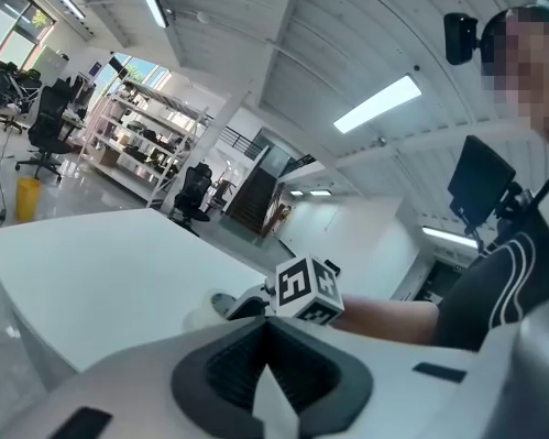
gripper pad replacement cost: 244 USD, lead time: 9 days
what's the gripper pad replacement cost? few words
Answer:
244 USD
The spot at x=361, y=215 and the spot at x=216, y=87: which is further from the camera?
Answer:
The spot at x=361, y=215.
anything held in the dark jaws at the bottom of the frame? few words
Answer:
nothing I can make out
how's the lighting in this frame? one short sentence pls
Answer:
The room is brightly lit by daylight from the windows and ceiling lights.
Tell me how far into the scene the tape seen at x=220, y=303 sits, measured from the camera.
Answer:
0.28 metres.
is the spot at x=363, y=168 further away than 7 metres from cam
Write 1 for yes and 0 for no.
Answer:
0
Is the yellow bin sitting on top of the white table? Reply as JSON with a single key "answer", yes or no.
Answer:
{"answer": "no"}
